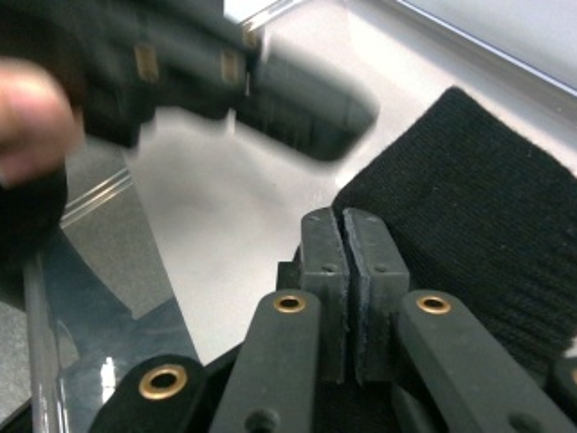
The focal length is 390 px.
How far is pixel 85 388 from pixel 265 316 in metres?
0.115

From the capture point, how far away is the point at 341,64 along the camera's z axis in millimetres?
208

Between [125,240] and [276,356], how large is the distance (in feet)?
0.473

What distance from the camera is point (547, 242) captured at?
0.296 ft

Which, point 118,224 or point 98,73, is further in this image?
point 118,224

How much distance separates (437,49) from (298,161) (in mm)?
92

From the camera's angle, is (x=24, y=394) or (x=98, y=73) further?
(x=24, y=394)

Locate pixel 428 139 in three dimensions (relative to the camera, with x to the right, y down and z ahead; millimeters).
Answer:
(37, -20, 102)

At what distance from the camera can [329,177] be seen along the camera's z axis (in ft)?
0.552

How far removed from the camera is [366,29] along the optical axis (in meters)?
0.219

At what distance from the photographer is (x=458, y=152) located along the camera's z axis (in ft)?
0.323

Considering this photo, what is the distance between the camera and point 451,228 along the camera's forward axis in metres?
0.095

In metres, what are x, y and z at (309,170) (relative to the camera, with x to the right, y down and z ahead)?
(0.009, -0.020, 0.174)

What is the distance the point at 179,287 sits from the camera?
159mm

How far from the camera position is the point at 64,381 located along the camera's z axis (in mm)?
150

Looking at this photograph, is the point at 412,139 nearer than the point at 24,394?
Yes

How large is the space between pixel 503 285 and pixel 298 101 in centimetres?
7.3
